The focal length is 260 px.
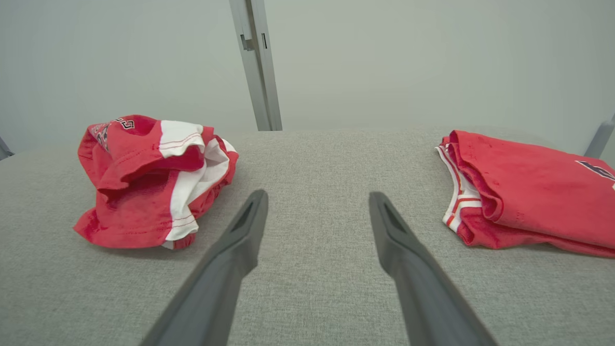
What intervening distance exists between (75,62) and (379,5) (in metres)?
0.852

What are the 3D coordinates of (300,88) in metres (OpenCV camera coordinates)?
(-0.020, -0.236, 0.713)

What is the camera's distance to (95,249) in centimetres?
24.3

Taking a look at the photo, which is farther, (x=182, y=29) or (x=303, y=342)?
(x=182, y=29)

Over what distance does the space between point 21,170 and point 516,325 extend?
692mm

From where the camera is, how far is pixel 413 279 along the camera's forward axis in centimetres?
7.0

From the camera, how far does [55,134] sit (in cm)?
84.9

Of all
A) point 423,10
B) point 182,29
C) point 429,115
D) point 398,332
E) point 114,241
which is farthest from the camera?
point 429,115

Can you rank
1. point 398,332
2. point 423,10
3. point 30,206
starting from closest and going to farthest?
point 398,332 < point 30,206 < point 423,10

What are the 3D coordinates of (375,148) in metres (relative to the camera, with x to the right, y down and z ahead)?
(0.097, -0.034, 0.365)

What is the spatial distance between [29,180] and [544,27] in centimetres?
108.5

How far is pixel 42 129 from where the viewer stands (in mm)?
843

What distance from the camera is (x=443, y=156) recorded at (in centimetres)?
32.9

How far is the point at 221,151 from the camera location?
26.9 cm

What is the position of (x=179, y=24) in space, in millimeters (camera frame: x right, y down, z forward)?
(-328, -381, 648)

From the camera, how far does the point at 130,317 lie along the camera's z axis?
0.187m

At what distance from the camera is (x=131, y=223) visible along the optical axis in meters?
0.226

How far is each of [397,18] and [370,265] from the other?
621 millimetres

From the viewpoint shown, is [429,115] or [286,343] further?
[429,115]

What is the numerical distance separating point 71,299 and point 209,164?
0.159 m

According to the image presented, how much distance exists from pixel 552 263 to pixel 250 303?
241mm

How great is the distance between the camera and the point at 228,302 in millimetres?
67

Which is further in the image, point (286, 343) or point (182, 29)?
point (182, 29)
